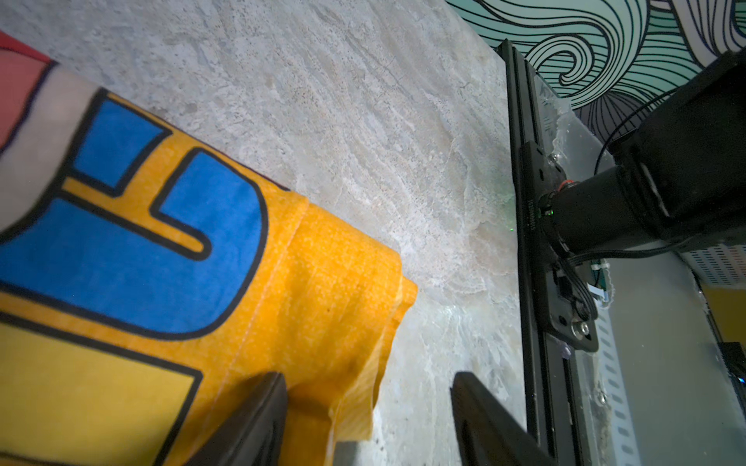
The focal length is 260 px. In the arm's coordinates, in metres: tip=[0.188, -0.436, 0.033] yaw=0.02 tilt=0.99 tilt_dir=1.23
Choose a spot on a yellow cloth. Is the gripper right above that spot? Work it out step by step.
Yellow cloth: at (322, 282)
Spot straight below the gripper: (366, 382)
Offset right in the image ≈ -0.021 m
Offset up in the image ≈ 0.031 m
Image right, in the arm's axes = (cos(yaw), sin(yaw)) = (cos(0.02), sin(0.02)) = (1.000, 0.020)
Image up, in the arm's axes = (-sin(yaw), cos(yaw)) = (-0.020, 1.000)
Move = offset right * image right + offset up * image up = -0.021 * (1.000, 0.020) + 0.031 * (-0.020, 1.000) = (-0.022, 0.031) m
New position = tip + move = (0.188, -0.436) + (-0.022, 0.031) = (0.166, -0.405) m
Distance to move = sqrt((-0.022)^2 + 0.031^2) = 0.038 m
Lined up (within 0.02 m)? 0.038 >= 0.02, so no
